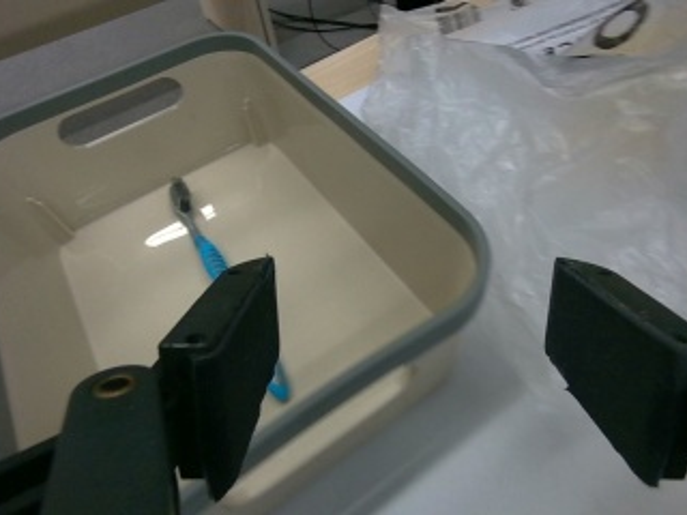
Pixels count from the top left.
Q1. Tell which is farther away: the blue toothbrush at pixel x=202, y=249 or the surface at x=621, y=316.
A1. the blue toothbrush at pixel x=202, y=249

Q2. What's the straight distance from the surface at x=621, y=316 over to the blue toothbrush at pixel x=202, y=249? Roughly is fine.
A2. approx. 265 millimetres

Q3. Is the camera closer to the surface at x=537, y=237 than to the surface at x=241, y=149? Return a boolean.
A3. true

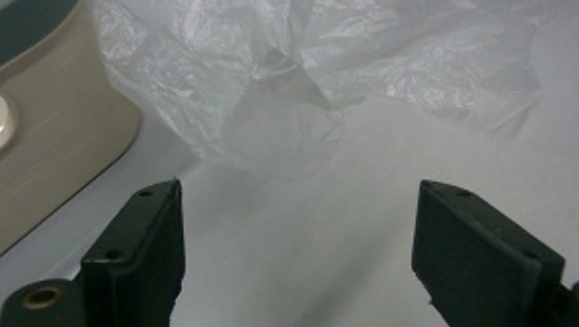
Q4. Tell which is farther away: the surface at x=239, y=204 or the surface at x=325, y=29.
A4. the surface at x=325, y=29

Q5. What's the straight distance from the surface at x=130, y=146 over to the surface at x=557, y=126? Roughly is fine.
A5. approx. 188 millimetres

Q6. Is the camera closer to the surface at x=378, y=45 than to the surface at x=557, y=126? Return a boolean.
A6. false

